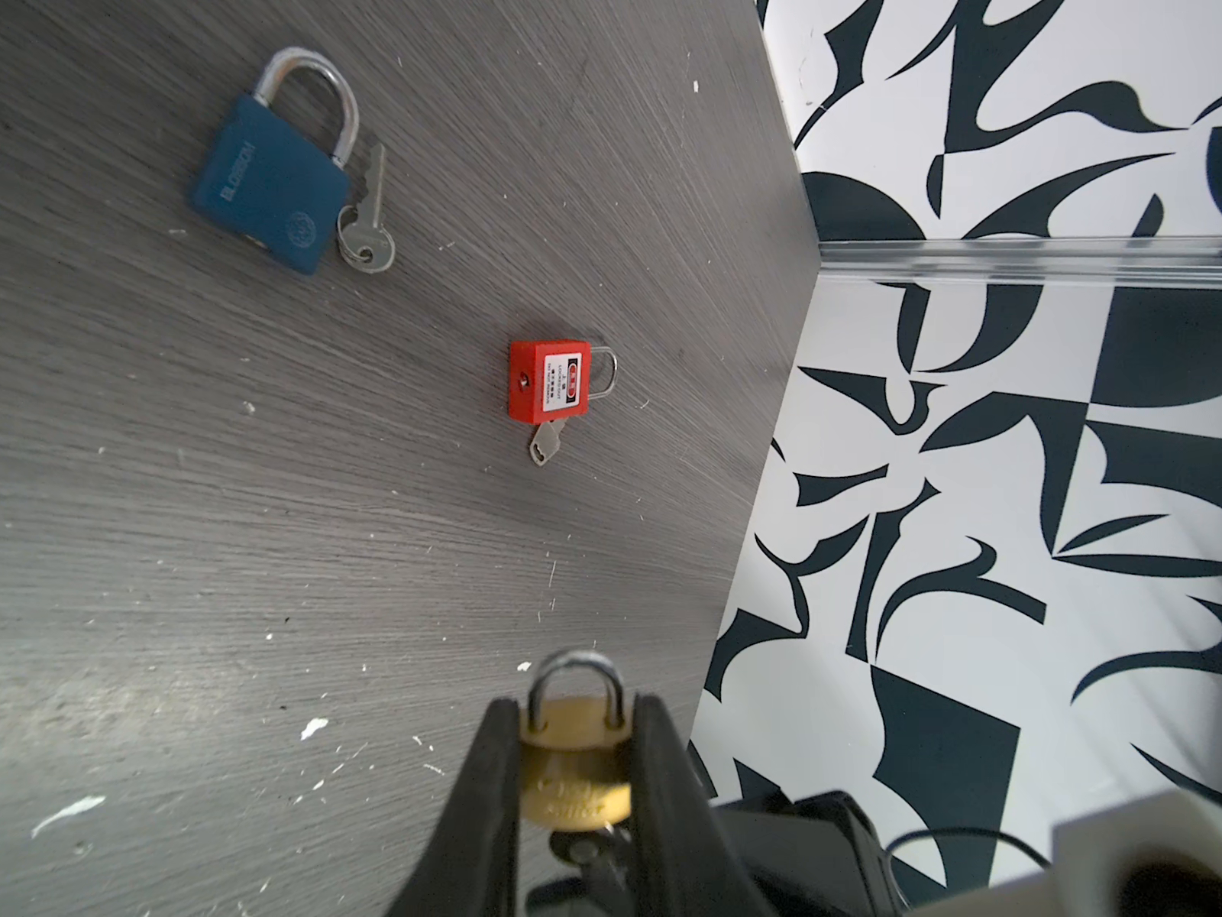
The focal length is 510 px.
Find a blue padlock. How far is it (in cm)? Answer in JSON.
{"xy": [269, 189], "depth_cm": 15.7}
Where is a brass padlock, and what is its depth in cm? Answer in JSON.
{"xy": [575, 730], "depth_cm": 8.2}
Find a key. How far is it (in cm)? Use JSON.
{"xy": [366, 243], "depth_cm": 19.3}
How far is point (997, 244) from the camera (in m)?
0.619
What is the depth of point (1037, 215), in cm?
56.9
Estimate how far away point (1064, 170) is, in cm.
51.0
